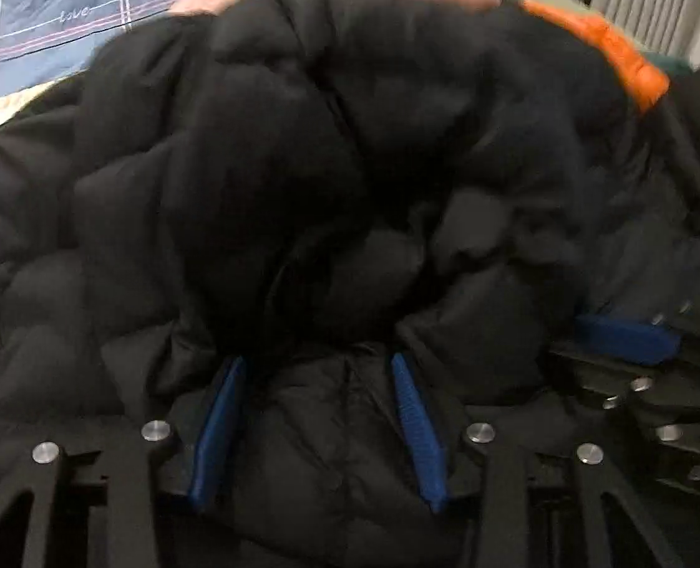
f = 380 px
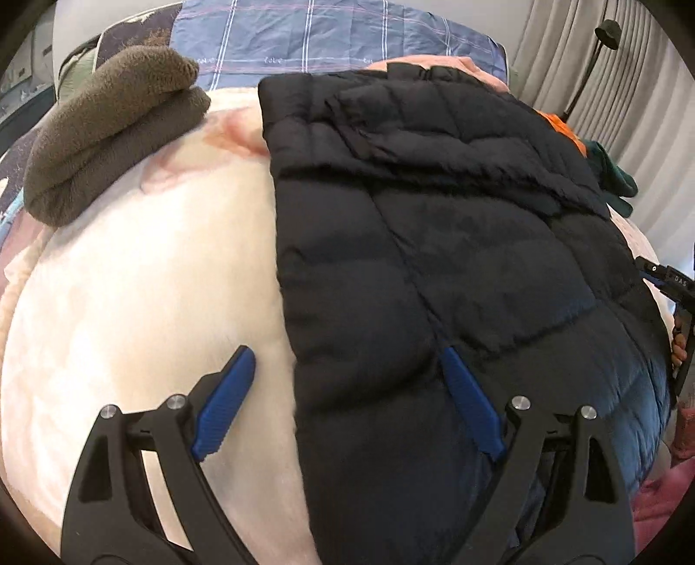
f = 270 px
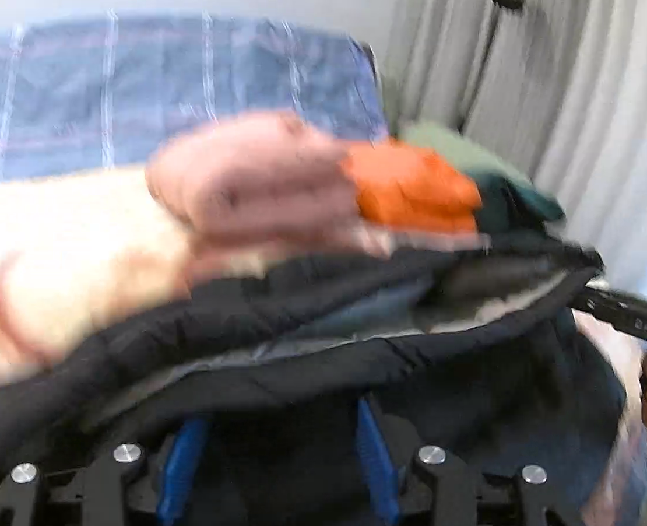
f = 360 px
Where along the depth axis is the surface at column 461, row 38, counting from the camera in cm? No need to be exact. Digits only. 126
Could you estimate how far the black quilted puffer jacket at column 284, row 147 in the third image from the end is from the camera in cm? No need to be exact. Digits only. 11
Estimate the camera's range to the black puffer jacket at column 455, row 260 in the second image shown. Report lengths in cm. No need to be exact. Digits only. 15
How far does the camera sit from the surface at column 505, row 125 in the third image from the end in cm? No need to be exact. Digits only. 12
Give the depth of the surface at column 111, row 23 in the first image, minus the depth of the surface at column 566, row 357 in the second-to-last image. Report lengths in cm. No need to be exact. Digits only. 40
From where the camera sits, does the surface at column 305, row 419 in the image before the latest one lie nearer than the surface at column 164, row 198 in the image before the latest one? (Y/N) Y
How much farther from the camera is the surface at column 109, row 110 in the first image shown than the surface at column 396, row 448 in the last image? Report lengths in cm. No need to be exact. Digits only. 2
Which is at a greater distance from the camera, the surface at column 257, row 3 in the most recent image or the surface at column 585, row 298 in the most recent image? surface at column 257, row 3 in the most recent image
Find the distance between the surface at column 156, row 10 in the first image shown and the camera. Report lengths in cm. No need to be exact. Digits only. 55
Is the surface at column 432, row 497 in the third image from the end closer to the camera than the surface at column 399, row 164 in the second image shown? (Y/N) Y
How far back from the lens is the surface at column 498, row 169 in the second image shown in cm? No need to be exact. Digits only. 19
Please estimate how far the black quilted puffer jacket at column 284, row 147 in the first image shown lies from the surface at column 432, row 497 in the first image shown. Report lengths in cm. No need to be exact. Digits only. 10
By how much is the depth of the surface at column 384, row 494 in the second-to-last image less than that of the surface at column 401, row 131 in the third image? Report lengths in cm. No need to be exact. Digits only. 143
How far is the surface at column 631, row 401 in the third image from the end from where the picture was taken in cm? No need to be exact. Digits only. 11
